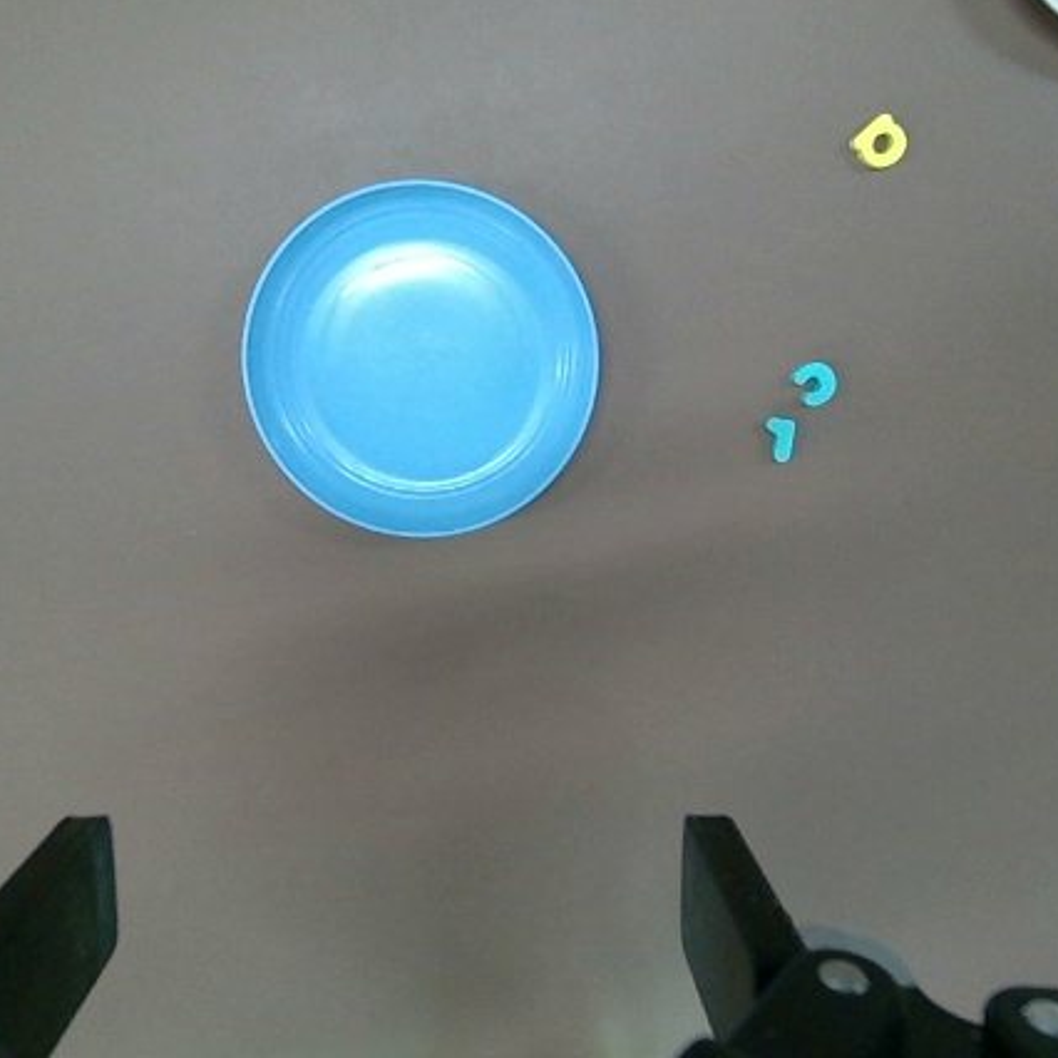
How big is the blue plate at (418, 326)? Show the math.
True size ≈ 19.7 cm
Edges: (420, 180), (420, 535)
Size in the image = 535 - 180 = 355 px
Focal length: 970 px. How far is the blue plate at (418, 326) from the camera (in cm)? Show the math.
Depth = focal length · true size / size in the image = 970 · 19.7 / 355 = 53.8 cm
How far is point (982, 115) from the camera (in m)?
0.525
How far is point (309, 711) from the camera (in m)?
0.601
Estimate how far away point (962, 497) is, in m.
0.568
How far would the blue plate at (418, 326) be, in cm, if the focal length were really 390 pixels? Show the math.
Depth = focal length · true size / size in the image = 390 · 19.7 / 355 = 21.6 cm
